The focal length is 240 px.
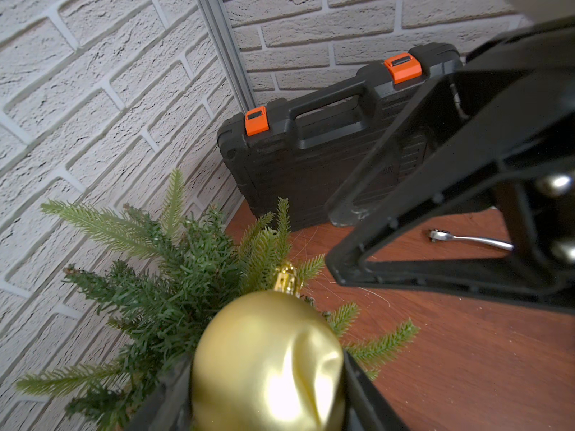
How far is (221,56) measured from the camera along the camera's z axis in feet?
1.854

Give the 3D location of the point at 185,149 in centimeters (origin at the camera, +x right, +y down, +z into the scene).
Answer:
(-23.2, -13.9, 53.1)

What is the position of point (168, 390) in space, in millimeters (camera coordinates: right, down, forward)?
(-34, 46, 65)

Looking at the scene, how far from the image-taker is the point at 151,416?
5.6cm

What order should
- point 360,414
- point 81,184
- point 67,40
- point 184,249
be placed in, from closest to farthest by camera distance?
point 360,414, point 184,249, point 67,40, point 81,184

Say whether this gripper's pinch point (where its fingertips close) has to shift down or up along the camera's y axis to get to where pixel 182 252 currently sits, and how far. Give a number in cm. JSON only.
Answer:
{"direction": "up", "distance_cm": 2.5}

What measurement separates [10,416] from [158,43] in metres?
0.639

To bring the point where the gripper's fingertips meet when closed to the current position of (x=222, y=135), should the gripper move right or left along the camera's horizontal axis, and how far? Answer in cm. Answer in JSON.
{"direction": "left", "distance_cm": 10.1}

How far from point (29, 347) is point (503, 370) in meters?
0.734

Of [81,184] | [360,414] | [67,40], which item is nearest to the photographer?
[360,414]

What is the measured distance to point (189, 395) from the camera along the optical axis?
0.069 metres

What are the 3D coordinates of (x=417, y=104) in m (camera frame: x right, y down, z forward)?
(0.063, -0.051, 0.127)

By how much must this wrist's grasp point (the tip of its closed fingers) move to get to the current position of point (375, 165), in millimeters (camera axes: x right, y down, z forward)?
(49, -75, 27)

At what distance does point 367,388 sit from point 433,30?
53.7 centimetres

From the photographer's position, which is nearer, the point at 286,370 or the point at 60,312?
the point at 286,370

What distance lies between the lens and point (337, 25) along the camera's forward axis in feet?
1.553

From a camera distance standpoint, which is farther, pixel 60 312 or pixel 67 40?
pixel 60 312

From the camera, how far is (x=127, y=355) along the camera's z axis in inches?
5.80

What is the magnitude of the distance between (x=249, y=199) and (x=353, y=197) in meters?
0.399

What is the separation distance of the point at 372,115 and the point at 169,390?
0.425m

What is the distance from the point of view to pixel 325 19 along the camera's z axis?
1.553 feet

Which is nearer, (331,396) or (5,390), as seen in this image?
(331,396)

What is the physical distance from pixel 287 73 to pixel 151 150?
0.352 meters

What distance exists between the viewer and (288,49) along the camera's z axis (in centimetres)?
53.9

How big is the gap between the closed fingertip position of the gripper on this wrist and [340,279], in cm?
4.5

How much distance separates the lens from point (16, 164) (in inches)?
11.71

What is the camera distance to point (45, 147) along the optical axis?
0.321m
